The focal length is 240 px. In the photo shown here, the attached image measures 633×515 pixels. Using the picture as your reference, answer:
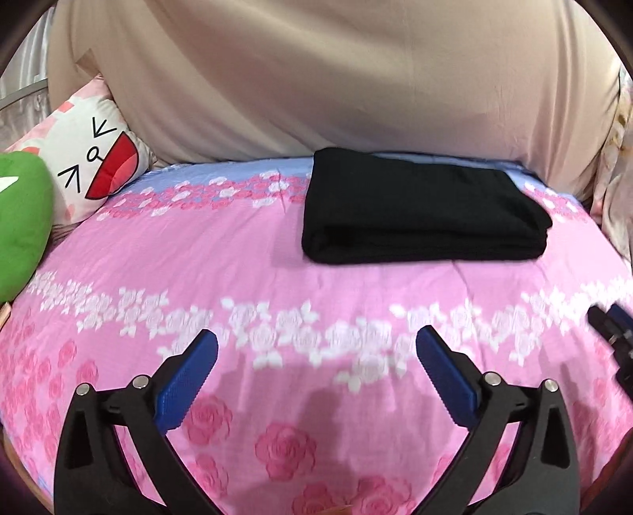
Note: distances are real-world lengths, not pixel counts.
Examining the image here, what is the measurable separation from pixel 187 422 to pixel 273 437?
60 mm

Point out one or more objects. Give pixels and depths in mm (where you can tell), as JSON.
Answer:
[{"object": "green plush", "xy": [20, 226]}, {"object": "white cartoon-face pillow", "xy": [87, 159]}, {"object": "black pants", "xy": [419, 209], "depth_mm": 212}, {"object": "beige cover", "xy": [316, 79], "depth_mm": 311}, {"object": "pink floral bed", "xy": [221, 277], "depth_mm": 226}]

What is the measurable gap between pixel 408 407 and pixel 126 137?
0.72m

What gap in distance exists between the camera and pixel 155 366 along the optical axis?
0.15m

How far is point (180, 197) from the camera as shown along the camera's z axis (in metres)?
0.39

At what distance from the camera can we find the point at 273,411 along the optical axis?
0.13 metres

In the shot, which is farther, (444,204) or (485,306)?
(444,204)

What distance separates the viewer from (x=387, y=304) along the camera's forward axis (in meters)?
0.19

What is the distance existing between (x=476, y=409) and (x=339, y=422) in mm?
94

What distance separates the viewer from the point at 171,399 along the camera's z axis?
61 mm

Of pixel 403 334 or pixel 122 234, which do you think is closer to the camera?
pixel 403 334

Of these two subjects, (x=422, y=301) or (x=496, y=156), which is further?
(x=496, y=156)

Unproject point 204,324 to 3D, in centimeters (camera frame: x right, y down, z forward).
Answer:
(-9.2, 5.3, 18.3)

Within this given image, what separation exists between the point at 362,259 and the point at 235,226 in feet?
0.55

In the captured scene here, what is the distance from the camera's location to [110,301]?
200 millimetres

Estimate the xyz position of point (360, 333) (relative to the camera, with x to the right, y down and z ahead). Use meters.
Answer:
(0.033, 0.054, 0.175)

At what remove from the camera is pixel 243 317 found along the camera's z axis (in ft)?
0.62

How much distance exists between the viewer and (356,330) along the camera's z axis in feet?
0.58
